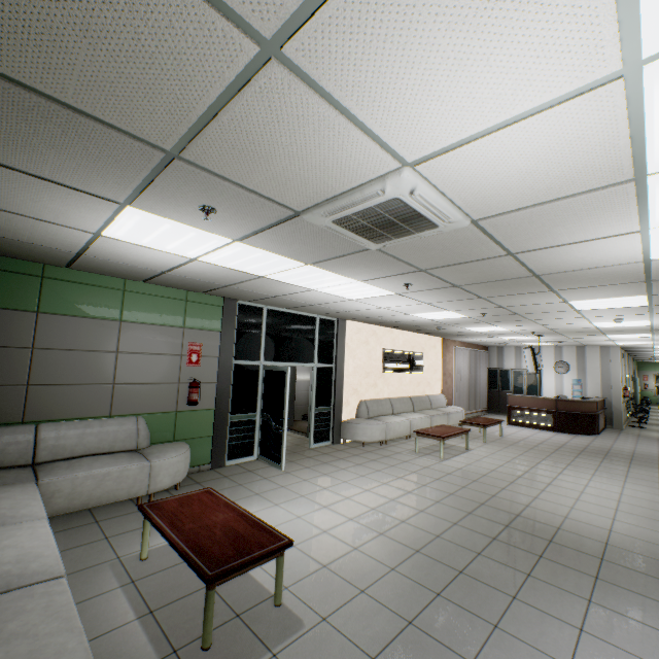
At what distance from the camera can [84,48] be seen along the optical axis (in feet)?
4.30

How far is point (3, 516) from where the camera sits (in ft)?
9.50

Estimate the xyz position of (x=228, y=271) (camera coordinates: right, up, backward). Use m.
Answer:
(-1.41, 0.81, -4.57)

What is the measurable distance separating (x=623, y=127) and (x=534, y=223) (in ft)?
3.66

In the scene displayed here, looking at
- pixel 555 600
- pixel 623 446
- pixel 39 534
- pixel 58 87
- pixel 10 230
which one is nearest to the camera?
pixel 58 87

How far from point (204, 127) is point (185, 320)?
4.78 meters

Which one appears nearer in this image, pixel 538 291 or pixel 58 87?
pixel 58 87

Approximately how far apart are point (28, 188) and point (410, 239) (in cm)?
305

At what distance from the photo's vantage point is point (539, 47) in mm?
1223

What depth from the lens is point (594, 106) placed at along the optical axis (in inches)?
58.2

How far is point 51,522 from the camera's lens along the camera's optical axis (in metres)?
4.03

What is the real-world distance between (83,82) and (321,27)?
1.11 metres

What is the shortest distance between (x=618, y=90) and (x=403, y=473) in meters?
6.40

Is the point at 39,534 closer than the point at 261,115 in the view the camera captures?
No

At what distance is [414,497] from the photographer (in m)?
5.30

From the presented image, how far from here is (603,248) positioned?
123 inches

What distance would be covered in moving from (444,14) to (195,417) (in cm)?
631

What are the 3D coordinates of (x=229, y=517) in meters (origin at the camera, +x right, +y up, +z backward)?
(-0.99, -1.86, -3.26)

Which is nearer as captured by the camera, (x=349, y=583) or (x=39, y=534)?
(x=39, y=534)

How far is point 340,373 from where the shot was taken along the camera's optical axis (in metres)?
8.79

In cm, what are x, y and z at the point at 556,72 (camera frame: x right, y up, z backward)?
(91, 103, -132)

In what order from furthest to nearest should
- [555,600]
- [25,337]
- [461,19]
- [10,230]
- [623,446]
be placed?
[623,446] > [25,337] > [10,230] > [555,600] > [461,19]

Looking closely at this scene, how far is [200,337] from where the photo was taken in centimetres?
618
